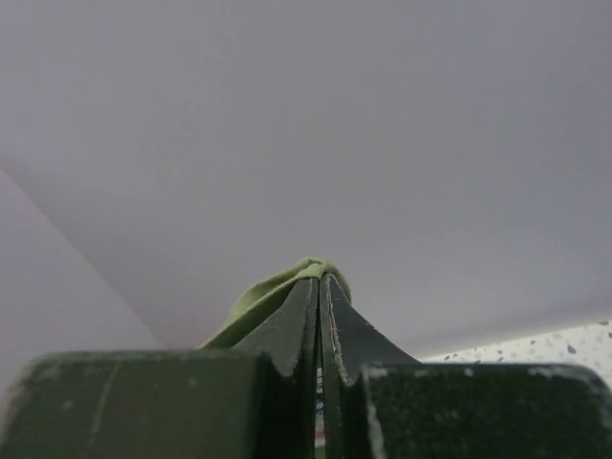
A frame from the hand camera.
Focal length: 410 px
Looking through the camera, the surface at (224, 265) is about 93 cm away.
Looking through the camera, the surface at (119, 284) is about 104 cm away.
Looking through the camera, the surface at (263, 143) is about 74 cm away.
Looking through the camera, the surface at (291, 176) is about 77 cm away.
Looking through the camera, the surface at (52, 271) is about 95 cm away.
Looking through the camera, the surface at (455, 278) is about 82 cm away.
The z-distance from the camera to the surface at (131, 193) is 87 cm.
